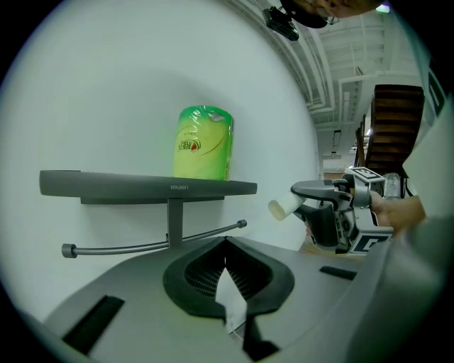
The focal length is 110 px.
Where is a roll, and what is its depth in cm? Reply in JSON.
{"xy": [204, 142], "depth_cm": 12.7}
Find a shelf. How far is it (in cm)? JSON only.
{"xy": [142, 185], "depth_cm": 7.8}
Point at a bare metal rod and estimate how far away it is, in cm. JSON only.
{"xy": [142, 248], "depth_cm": 9.4}
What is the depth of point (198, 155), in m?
0.13
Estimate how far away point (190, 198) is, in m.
0.20
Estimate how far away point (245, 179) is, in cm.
30.9
